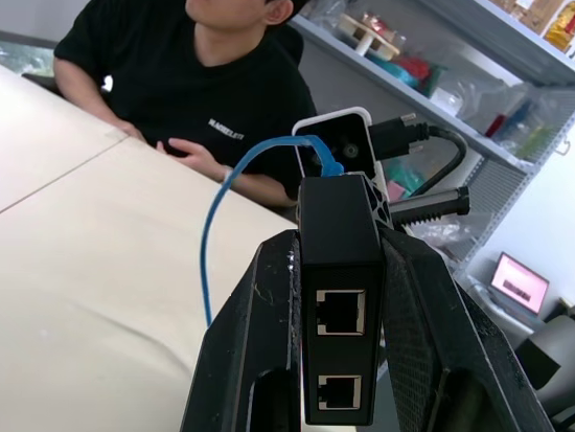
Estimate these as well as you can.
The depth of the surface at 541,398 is 12.2 inches.
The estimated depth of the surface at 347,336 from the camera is 3.6 inches.
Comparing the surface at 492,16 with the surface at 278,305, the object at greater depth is the surface at 492,16.
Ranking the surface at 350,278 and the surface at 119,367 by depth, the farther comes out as the surface at 119,367.
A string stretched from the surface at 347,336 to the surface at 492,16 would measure 61.0 inches.
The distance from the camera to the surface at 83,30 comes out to 33.3 inches.
